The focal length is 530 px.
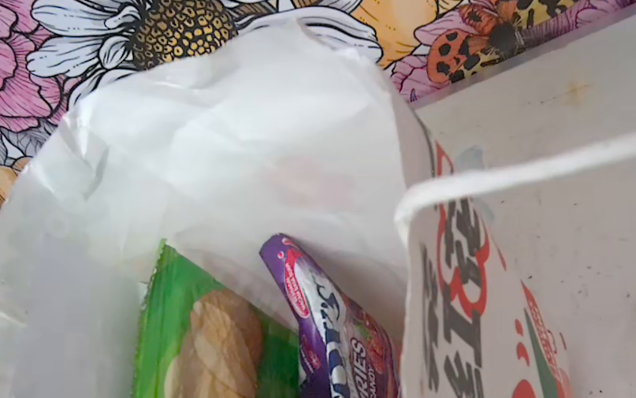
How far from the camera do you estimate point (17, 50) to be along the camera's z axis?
528 millimetres

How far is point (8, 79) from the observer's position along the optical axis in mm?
548

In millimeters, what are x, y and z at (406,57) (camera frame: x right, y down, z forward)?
(85, -116, 525)

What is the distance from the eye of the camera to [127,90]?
0.235 m

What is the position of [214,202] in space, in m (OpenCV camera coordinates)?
(-0.045, 0.005, 0.253)

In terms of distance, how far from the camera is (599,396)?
297 mm

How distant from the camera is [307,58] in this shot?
0.642ft

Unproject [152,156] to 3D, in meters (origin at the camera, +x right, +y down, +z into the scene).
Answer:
(-0.068, -0.013, 0.248)

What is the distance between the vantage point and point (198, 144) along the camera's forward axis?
236 millimetres

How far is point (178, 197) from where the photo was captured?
0.257 meters

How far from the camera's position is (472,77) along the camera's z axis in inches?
20.73

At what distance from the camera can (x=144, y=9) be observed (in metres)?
0.499
